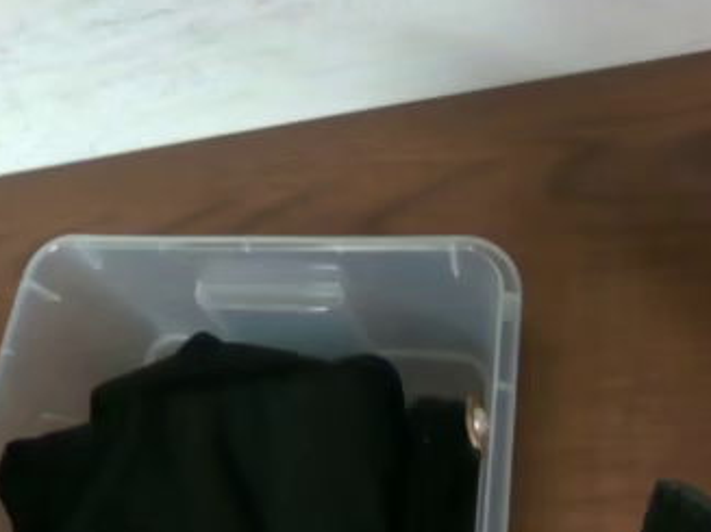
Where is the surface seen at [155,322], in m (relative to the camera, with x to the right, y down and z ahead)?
(-0.139, 0.039, 0.478)

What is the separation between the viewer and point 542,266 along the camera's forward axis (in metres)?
0.476

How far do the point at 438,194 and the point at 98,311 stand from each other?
25.1 centimetres

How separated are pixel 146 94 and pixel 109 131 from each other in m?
0.066

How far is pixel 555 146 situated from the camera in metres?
0.512

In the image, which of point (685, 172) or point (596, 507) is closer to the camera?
point (596, 507)

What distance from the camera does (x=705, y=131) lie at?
48.8 cm

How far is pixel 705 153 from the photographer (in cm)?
48.1

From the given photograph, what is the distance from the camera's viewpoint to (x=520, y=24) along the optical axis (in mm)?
491

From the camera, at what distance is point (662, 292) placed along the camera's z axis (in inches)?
17.69

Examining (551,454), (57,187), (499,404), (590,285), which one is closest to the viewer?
(499,404)

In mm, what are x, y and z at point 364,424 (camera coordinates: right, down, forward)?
(3, 73, 325)

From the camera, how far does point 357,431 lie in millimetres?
324

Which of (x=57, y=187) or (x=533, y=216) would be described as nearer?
(x=533, y=216)

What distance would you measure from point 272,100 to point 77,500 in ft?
1.109

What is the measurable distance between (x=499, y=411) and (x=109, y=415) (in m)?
0.210

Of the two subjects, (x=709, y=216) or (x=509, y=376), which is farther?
(x=709, y=216)

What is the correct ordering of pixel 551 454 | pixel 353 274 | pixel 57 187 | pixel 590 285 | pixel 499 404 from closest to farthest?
pixel 499 404 < pixel 353 274 < pixel 551 454 < pixel 590 285 < pixel 57 187

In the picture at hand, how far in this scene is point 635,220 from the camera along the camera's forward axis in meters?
0.474

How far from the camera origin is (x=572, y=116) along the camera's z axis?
0.520 meters

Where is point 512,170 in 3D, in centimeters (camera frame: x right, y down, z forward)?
(11.0, -6.8, 51.3)

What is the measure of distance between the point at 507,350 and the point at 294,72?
0.984 feet

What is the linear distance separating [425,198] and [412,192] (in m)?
0.011
